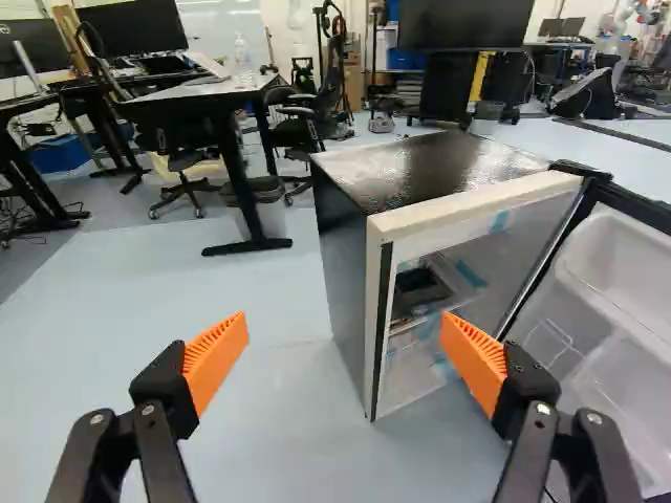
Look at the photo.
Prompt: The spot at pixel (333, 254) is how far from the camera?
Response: Around 2.1 feet

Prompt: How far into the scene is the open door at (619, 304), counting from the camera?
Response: Around 1.5 feet

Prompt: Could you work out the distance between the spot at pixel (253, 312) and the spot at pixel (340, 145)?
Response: Around 9.3 feet

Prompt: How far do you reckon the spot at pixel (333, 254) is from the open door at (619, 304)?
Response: Around 1.9 feet

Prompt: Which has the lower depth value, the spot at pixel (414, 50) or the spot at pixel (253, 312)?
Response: The spot at pixel (253, 312)

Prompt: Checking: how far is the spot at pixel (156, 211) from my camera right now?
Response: Around 6.9 feet

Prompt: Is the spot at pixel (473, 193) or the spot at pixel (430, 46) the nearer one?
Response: The spot at pixel (473, 193)

